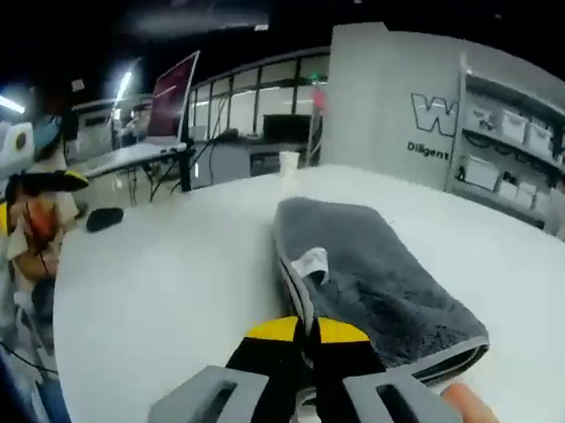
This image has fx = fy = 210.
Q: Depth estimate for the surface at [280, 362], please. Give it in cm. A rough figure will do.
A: 7 centimeters.
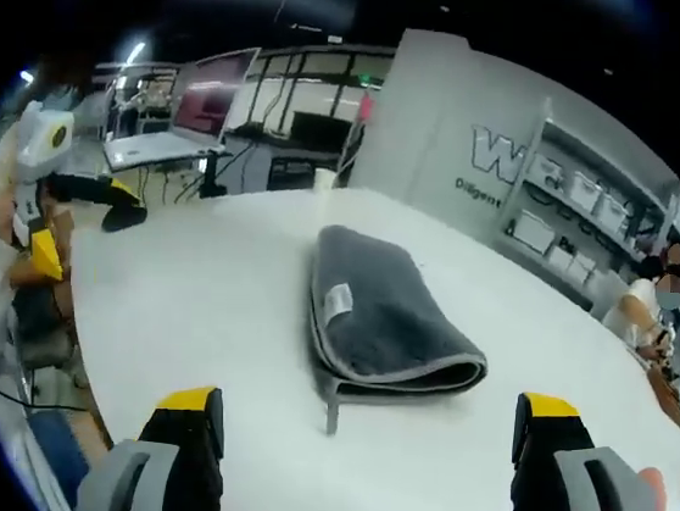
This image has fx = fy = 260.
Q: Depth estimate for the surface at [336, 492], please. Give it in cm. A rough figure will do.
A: 13 centimeters.
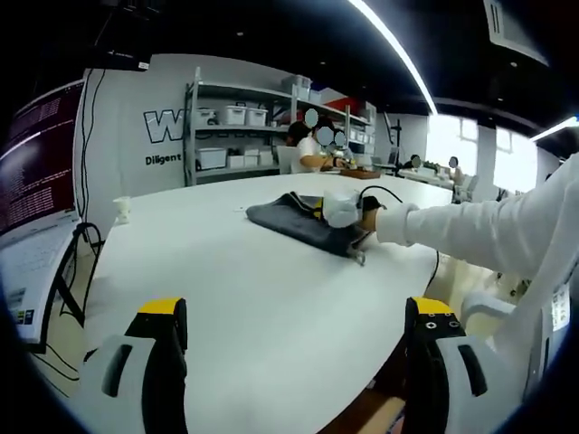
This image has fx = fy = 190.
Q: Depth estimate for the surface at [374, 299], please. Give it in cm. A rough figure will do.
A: 25 centimeters.
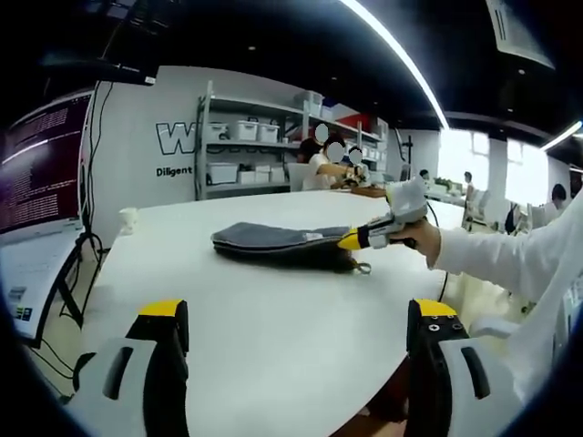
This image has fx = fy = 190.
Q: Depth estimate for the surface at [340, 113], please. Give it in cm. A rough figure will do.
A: 418 centimeters.
